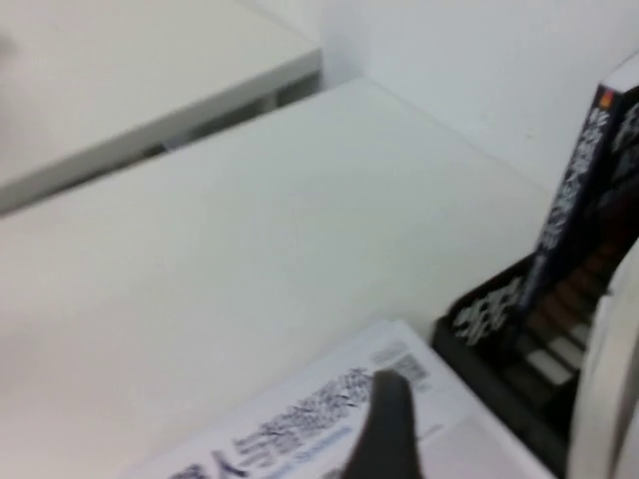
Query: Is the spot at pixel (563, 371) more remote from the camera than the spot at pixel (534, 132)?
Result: no
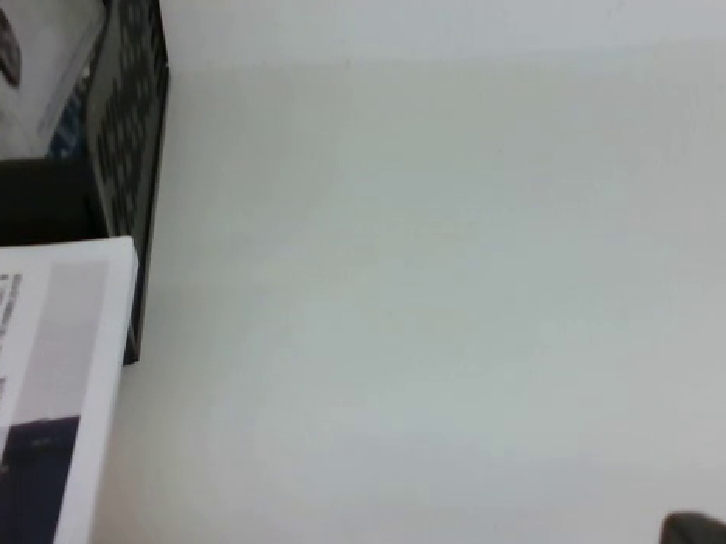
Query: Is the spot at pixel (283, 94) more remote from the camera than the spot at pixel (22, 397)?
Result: yes
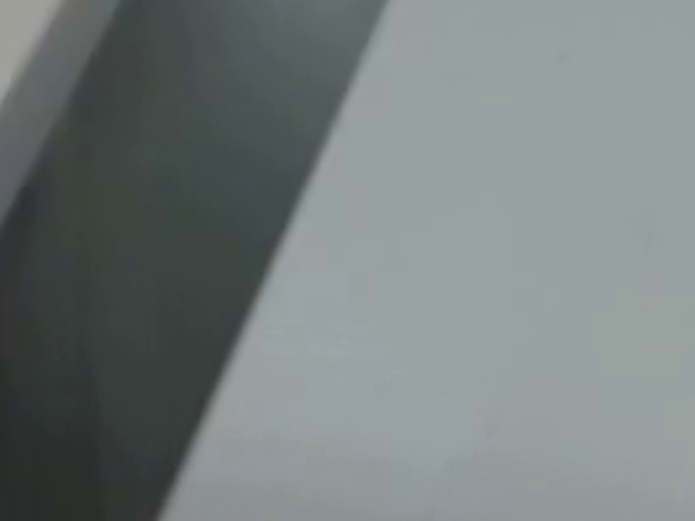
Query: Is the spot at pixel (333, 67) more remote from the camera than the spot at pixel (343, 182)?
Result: yes
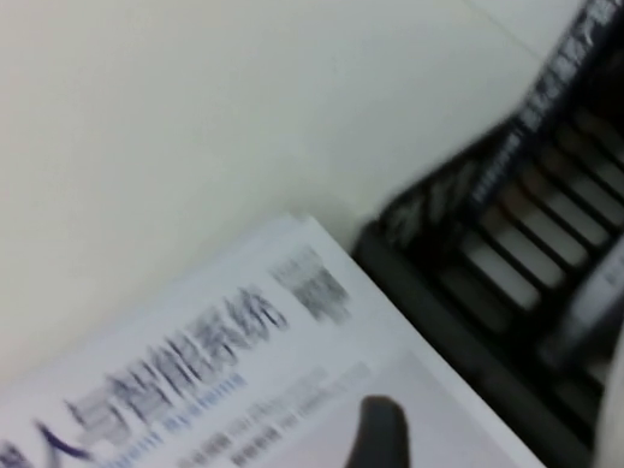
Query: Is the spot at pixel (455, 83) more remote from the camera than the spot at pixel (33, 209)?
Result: yes
